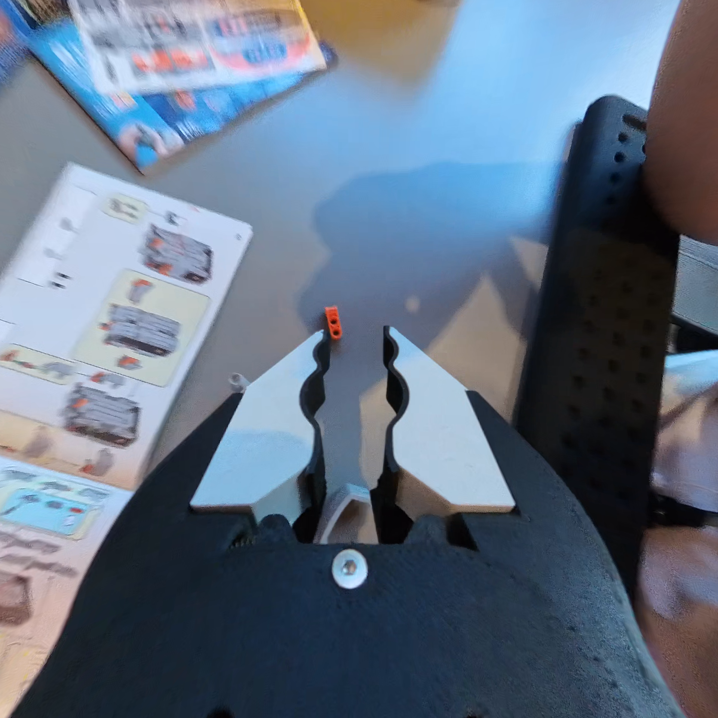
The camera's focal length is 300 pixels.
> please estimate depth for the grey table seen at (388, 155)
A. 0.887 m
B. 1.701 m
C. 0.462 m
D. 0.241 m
D
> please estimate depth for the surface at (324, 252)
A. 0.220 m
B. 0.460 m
A
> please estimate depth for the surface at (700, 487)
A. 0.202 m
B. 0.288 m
A
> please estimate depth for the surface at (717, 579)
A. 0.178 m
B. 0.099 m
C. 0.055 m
A
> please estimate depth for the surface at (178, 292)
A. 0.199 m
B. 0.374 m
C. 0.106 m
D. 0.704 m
A
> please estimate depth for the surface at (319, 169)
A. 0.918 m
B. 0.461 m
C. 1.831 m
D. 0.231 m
D
